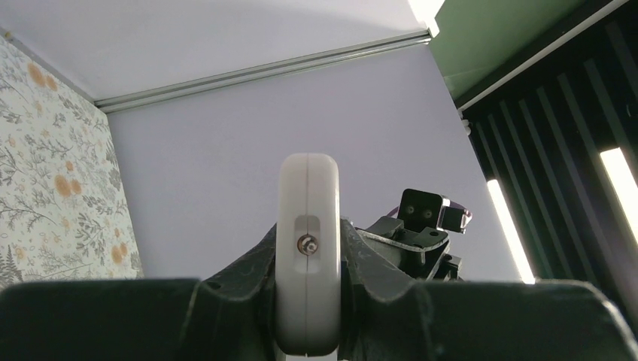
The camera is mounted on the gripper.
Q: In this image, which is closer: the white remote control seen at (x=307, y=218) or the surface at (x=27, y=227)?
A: Closer: the white remote control seen at (x=307, y=218)
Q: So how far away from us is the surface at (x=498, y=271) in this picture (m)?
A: 0.898 m.
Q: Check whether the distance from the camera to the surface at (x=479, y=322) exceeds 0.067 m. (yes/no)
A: no
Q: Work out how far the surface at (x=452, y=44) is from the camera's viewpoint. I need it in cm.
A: That's 158.8 cm.
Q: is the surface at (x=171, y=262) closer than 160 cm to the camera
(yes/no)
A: yes
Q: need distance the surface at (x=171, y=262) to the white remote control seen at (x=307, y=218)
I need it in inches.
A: Just about 32.3 in.
